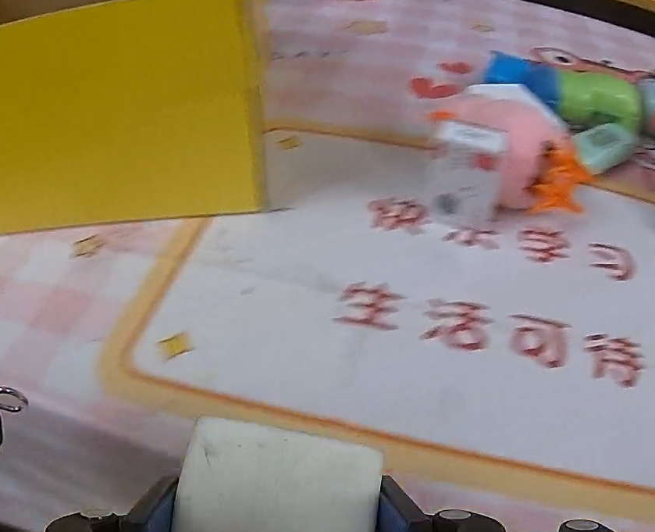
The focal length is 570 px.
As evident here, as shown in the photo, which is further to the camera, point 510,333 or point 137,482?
point 510,333

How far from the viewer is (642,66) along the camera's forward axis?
46.8 centimetres

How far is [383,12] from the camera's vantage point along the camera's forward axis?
0.508 m

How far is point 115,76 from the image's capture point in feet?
0.736

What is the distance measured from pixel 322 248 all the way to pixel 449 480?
0.401 feet

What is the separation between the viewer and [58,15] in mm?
200

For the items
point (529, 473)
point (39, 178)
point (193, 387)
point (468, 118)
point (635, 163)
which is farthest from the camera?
point (635, 163)

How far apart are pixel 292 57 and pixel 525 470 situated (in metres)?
0.342

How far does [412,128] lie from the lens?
34.8 centimetres

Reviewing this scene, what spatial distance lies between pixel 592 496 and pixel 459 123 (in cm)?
16.0

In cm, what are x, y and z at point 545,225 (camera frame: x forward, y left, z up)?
(28.6, -11.2, 2.3)

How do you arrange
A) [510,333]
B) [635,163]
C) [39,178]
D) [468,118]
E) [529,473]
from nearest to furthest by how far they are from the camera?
[529,473] < [510,333] < [39,178] < [468,118] < [635,163]

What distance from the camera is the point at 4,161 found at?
246 mm

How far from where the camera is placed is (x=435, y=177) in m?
0.261

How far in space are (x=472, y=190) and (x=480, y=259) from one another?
0.105 feet

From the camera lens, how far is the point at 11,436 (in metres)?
0.223

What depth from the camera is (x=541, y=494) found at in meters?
0.182

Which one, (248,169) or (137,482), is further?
(248,169)

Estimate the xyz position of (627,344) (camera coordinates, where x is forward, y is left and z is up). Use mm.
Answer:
(231, -132, -30)

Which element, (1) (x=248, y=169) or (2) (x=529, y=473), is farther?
(1) (x=248, y=169)

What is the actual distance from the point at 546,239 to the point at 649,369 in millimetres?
84

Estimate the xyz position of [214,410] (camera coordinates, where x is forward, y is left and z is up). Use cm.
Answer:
(20.5, 4.1, -5.2)

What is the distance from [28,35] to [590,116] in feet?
1.036
